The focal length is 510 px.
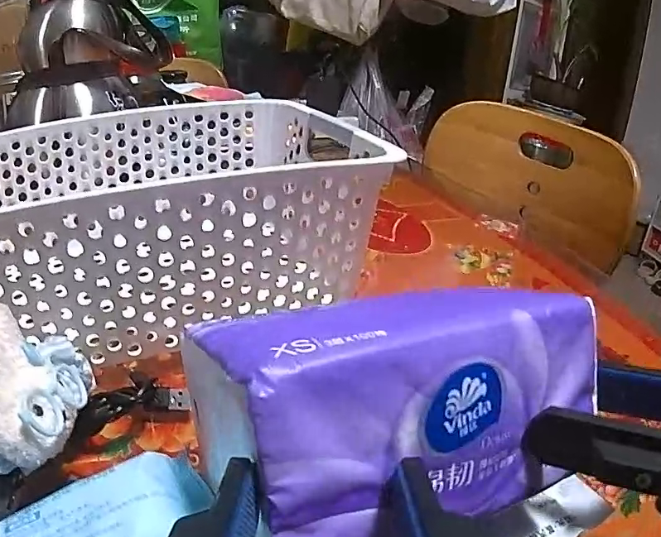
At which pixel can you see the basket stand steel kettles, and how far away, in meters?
(82, 64), 0.463 meters

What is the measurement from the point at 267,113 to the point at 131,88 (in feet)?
0.639

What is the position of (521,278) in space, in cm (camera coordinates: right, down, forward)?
(17.8, 0.6, 45.4)

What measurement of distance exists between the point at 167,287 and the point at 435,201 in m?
0.418

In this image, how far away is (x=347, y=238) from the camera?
315 mm

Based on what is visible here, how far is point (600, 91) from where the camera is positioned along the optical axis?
2566mm

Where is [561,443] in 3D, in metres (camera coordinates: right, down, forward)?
(0.069, 0.050, 0.133)

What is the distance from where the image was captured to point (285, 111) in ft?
1.437

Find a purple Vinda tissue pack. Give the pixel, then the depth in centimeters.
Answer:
(405, 386), 12.1 centimeters

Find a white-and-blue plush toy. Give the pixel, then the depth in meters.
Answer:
(6, 395), 0.154 meters

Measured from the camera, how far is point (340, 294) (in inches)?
13.41

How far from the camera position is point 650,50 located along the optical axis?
2549mm

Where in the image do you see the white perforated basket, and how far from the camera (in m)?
(140, 247), 0.251 m

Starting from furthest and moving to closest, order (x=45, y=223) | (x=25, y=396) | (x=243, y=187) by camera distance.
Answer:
1. (x=243, y=187)
2. (x=45, y=223)
3. (x=25, y=396)

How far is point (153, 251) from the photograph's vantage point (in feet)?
0.824

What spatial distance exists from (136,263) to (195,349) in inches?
4.89

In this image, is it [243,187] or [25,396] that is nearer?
[25,396]

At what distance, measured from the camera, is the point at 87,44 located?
453mm

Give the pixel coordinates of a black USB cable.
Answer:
(140,400)

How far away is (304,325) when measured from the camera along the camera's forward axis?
0.140m

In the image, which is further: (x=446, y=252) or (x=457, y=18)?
(x=457, y=18)

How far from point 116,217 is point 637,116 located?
134.18 inches
